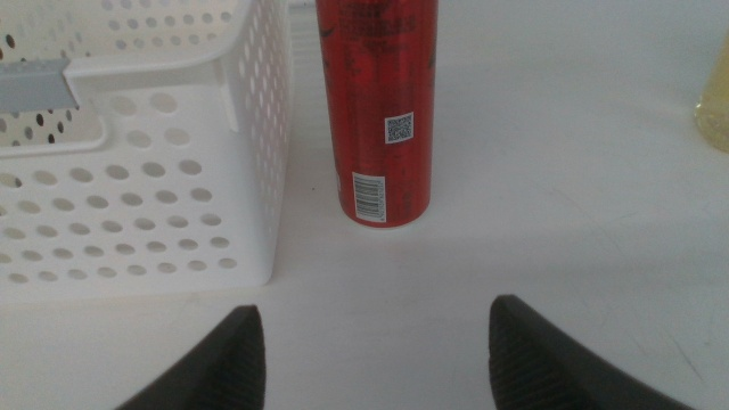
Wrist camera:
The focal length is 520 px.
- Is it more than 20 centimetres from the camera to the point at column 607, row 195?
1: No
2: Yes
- 2: Yes
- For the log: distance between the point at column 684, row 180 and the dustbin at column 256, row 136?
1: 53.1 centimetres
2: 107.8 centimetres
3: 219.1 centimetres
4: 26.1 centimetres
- 4: 26.1 centimetres
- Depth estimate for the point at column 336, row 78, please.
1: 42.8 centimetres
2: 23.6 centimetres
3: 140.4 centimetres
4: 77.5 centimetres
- 2: 23.6 centimetres
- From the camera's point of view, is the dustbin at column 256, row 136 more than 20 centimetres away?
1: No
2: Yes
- 2: Yes
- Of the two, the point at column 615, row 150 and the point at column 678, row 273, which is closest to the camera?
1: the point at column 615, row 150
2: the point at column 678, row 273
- 2: the point at column 678, row 273
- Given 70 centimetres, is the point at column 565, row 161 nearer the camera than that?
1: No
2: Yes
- 2: Yes
